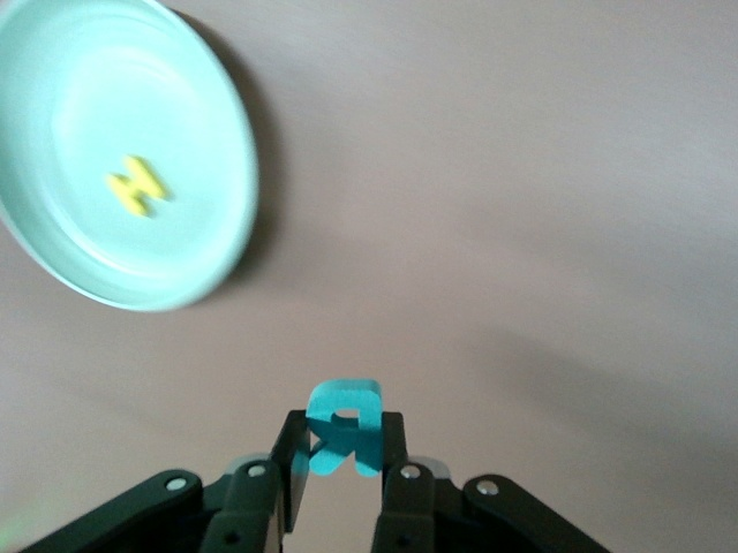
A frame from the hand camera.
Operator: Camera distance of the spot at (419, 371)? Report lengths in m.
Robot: 0.310 metres.
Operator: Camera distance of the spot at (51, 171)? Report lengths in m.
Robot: 0.310 metres.
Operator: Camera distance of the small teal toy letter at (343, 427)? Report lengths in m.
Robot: 0.144 metres.
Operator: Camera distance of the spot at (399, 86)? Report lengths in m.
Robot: 0.252 metres.
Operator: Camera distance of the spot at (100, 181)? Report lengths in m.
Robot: 0.307 metres.
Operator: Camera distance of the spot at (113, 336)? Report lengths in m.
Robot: 0.356 metres.
